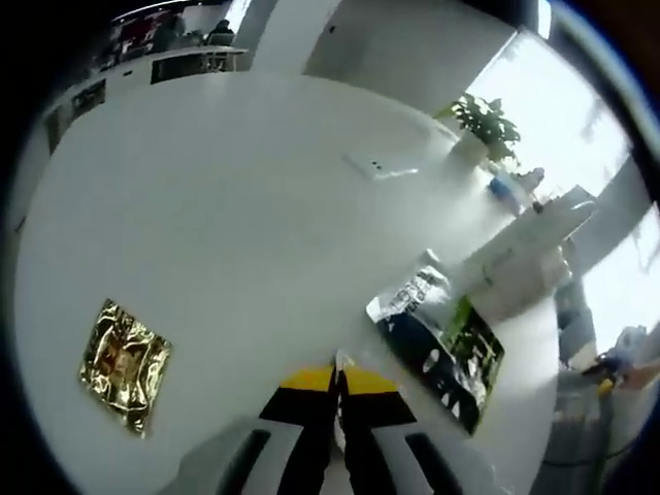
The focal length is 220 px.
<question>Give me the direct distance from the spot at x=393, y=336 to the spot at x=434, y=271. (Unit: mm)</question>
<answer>Best guess: 92 millimeters.</answer>
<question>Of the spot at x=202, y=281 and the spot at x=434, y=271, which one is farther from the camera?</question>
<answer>My answer is the spot at x=434, y=271.</answer>
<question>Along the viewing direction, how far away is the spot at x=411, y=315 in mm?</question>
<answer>That's 162 millimeters.</answer>
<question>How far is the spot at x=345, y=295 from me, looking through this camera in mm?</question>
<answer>About 151 millimeters from the camera.</answer>
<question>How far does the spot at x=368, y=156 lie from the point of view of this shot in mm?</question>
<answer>289 millimeters.</answer>
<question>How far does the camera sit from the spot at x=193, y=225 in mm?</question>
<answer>128 millimeters from the camera.</answer>
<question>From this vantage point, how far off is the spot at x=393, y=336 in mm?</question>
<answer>I'd estimate 146 millimeters.</answer>
